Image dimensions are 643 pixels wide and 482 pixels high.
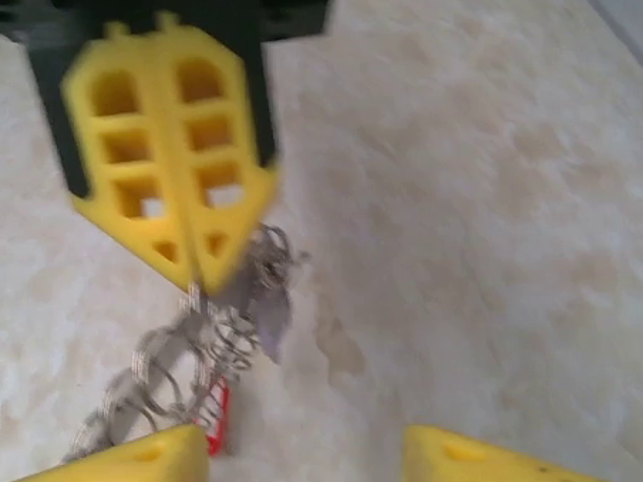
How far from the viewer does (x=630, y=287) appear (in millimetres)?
432

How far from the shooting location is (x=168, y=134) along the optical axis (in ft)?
0.409

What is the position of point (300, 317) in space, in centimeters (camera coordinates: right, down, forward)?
(-1.4, 4.9, 36.0)

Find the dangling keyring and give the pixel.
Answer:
[204, 343]

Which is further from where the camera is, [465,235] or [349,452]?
[465,235]

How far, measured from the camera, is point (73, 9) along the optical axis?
0.390 feet

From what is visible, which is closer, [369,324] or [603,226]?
[369,324]

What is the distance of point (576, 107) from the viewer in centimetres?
55.4

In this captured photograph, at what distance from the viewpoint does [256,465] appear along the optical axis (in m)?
0.303

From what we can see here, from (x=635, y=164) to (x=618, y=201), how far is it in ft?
0.195

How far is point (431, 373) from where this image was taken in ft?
1.171

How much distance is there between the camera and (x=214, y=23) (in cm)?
12.1

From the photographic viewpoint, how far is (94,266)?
1.150 feet

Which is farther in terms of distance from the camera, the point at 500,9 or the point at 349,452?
the point at 500,9

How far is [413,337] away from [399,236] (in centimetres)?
8.1

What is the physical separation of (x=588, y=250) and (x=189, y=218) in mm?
396

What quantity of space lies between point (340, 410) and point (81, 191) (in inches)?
9.54

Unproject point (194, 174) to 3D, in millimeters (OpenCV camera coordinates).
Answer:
(-29, -15, 129)
